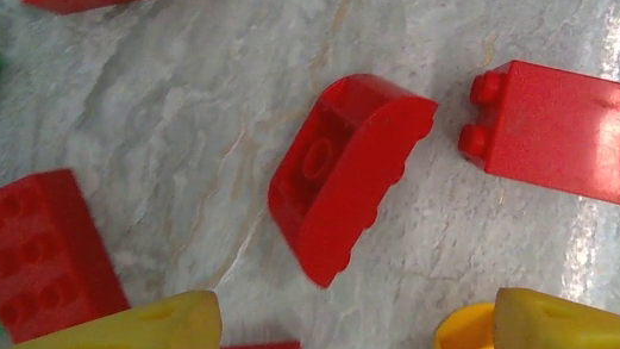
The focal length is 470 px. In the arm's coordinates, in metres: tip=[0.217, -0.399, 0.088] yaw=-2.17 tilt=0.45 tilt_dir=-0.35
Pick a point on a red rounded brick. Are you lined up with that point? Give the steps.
Red rounded brick: at (349, 170)
Going straight down, the gripper lands at: (378, 239)
Error right in the image ≈ -0.006 m
Error up in the image ≈ 0.026 m
Image right, in the arm's axes = (cos(yaw), sin(yaw)) = (cos(-2.17), sin(-2.17)) = (-0.564, -0.826)
Image up, in the arm's axes = (-sin(yaw), cos(yaw)) = (0.826, -0.564)
Move = error right × image right + error up × image up = -0.006 × (-0.564, -0.826) + 0.026 × (0.826, -0.564) = (0.025, -0.010) m
Target = tip + move = (0.217, -0.399) + (0.025, -0.010) = (0.242, -0.409) m
Distance to move = √(0.025² + (-0.010)²) = 0.027 m
Lined up (within 0.02 m)? 0.027 ≥ 0.02, so no
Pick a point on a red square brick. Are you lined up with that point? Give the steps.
Red square brick: at (563, 129)
Going straight down, the gripper lands at: (378, 239)
Error right in the image ≈ 0.052 m
Error up in the image ≈ 0.038 m
Image right, in the arm's axes = (cos(yaw), sin(yaw)) = (cos(-2.17), sin(-2.17)) = (-0.564, -0.826)
Image up, in the arm's axes = (-sin(yaw), cos(yaw)) = (0.826, -0.564)
Move = error right × image right + error up × image up = 0.052 × (-0.564, -0.826) + 0.038 × (0.826, -0.564) = (0.002, -0.064) m
Target = tip + move = (0.217, -0.399) + (0.002, -0.064) = (0.219, -0.463) m
Distance to move = √(0.002² + (-0.064)²) = 0.064 m
Lined up (within 0.02 m)? 0.064 ≥ 0.02, so no
